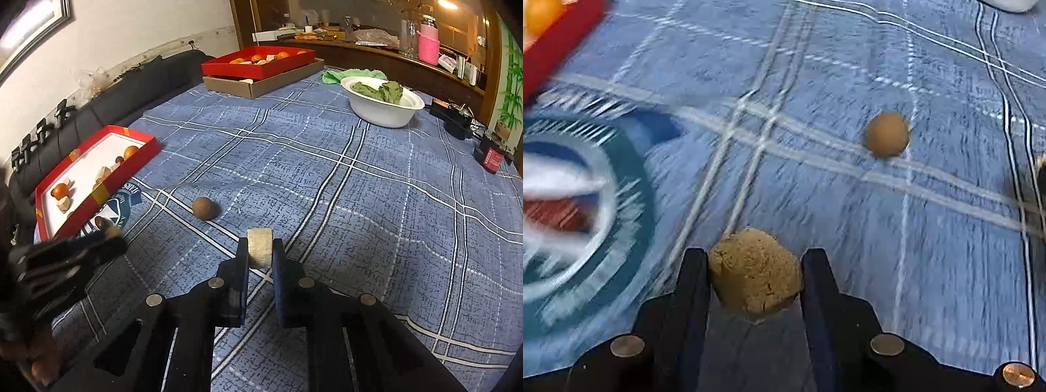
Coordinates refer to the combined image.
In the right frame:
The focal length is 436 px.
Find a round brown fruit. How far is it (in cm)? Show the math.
Location: (886, 135)
Endpoints: (886, 111), (886, 160)
Apparent size = 160 - 111 = 49 px
Physical size ≈ 2.3 cm
Depth = focal length * physical size / apparent size = 436 * 2.3 / 49 = 20.5 cm
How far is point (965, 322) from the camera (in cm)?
15.0
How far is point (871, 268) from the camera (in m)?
0.16
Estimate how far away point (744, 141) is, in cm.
19.8
